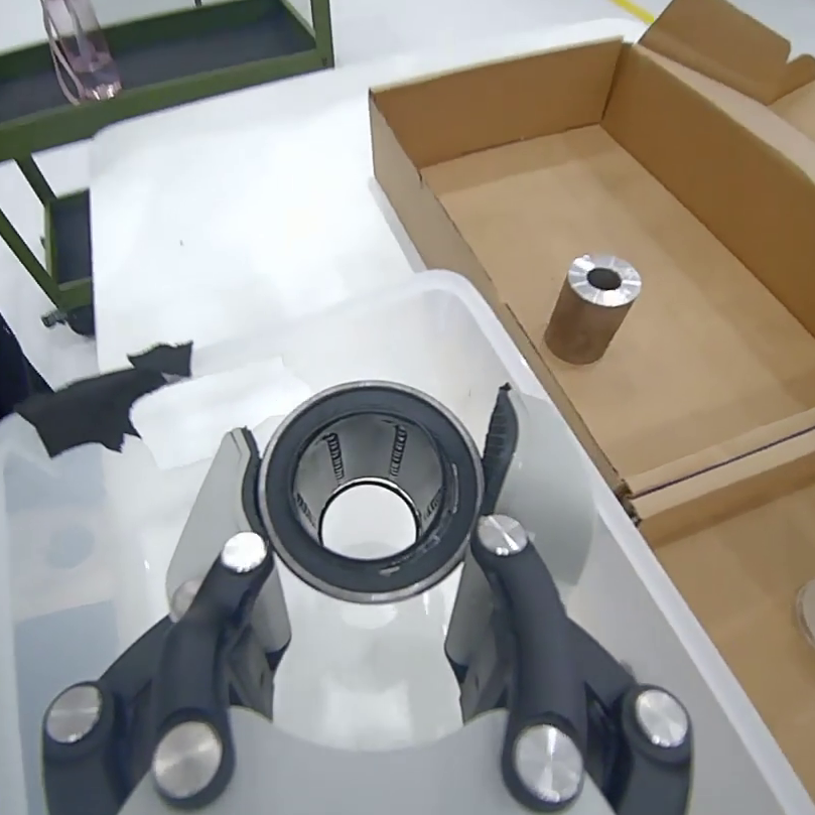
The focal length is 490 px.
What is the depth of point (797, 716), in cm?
19.0
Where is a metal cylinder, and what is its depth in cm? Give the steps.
Location: (600, 288)
Edge pixels: (564, 360), (616, 257)
Span in the image = sqrt((616 - 564)^2 + (360 - 257)^2) = 115 px
Physical span ≈ 6.1 cm
Depth = focal length * physical span / span in the image = 490 * 6.1 / 115 = 26.0 cm
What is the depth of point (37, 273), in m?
0.992
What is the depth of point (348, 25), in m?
2.079
